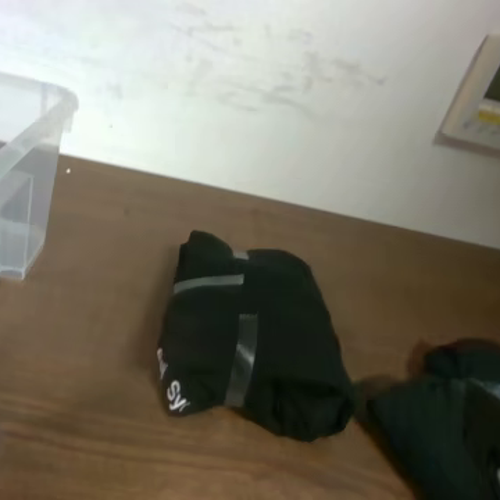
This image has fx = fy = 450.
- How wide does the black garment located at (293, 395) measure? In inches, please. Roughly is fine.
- approx. 5in
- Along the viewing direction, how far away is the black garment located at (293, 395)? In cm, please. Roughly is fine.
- approx. 29cm
